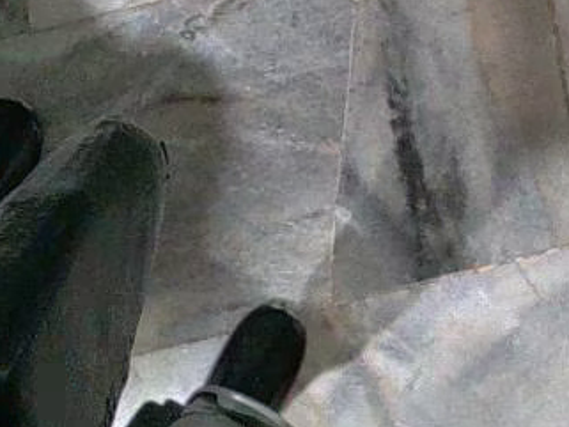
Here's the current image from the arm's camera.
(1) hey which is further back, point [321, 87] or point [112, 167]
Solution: point [321, 87]
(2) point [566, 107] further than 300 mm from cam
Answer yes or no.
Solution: yes
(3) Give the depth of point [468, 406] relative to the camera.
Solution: 656 mm
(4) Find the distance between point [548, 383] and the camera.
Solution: 651 mm
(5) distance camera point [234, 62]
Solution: 649 mm
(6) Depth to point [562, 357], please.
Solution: 649 mm
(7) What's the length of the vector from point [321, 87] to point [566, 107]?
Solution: 222 mm
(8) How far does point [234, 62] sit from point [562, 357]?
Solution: 393 mm
